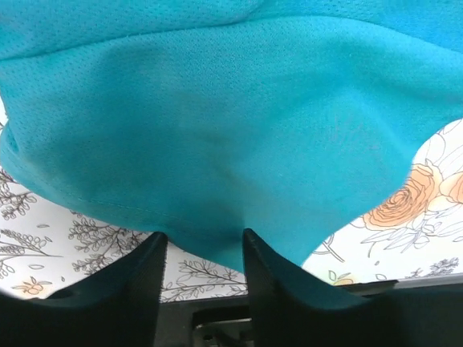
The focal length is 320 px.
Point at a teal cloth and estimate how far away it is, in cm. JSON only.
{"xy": [196, 120], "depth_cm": 11.2}
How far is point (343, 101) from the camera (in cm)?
11.8
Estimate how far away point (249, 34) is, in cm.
9.6
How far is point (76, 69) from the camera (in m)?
0.09
